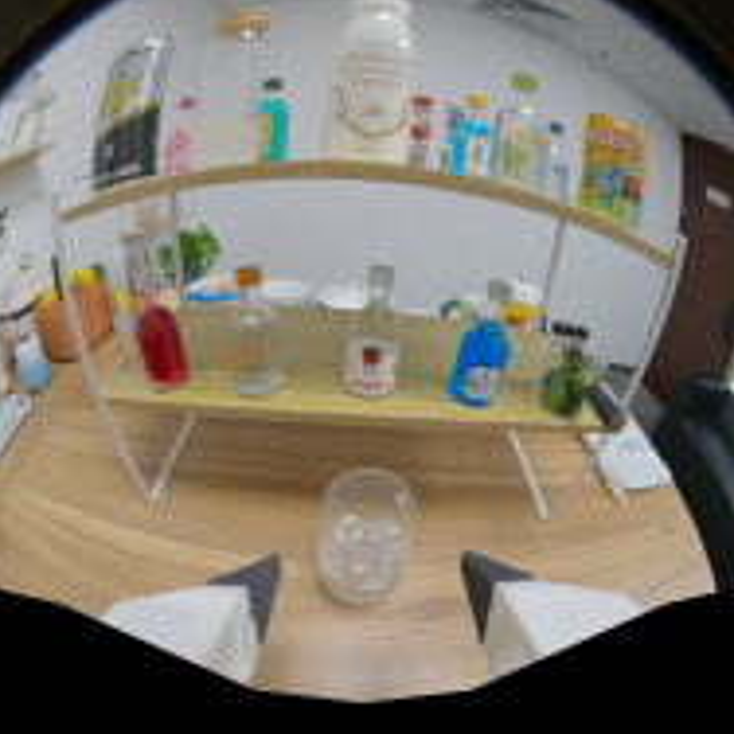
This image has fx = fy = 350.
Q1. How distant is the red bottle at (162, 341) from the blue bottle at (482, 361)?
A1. Around 241 millimetres.

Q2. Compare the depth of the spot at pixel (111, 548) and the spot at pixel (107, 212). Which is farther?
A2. The spot at pixel (107, 212).

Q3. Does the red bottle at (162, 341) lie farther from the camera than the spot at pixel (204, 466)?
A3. No.

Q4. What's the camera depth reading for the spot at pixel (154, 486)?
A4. Around 339 millimetres.

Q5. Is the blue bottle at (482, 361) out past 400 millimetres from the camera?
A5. No.

